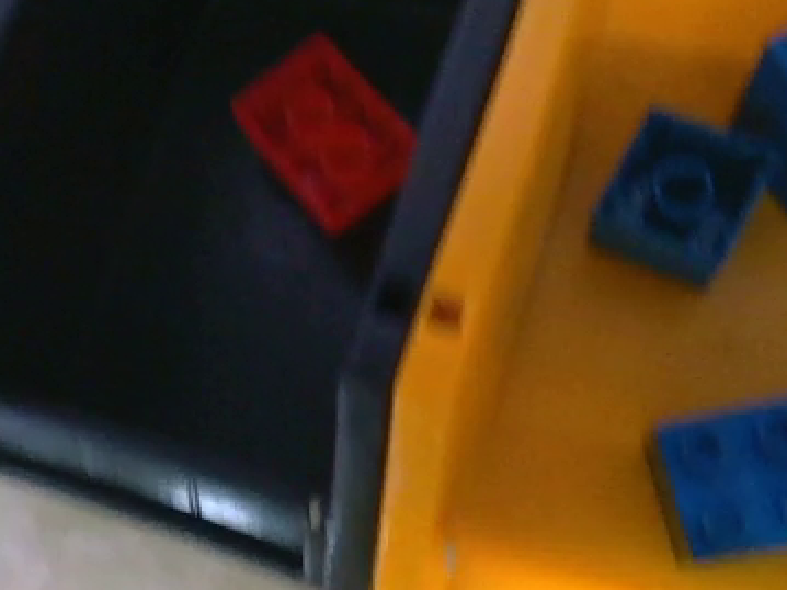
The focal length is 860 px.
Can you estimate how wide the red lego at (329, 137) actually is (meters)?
I'd estimate 0.034 m.
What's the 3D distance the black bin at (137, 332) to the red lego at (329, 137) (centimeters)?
About 7.9 cm, straight-line.
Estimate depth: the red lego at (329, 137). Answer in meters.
0.227 m from the camera.
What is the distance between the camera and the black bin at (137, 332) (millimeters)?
About 251 mm from the camera.
